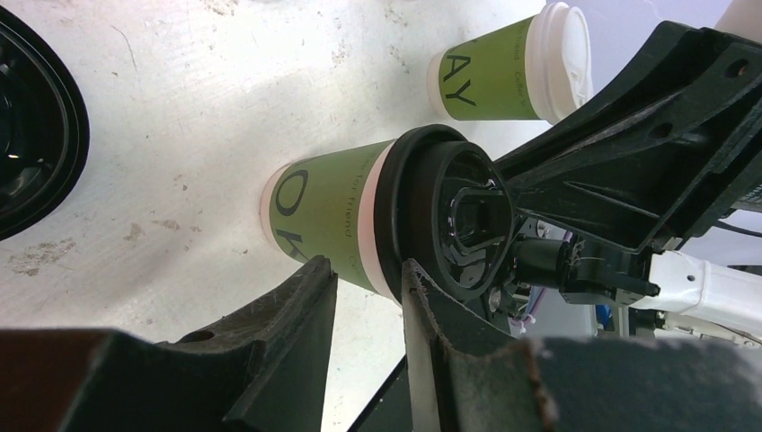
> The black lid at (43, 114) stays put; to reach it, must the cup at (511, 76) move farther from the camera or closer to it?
closer
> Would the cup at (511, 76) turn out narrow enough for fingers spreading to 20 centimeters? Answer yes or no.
yes
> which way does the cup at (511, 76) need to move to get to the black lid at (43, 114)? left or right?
left
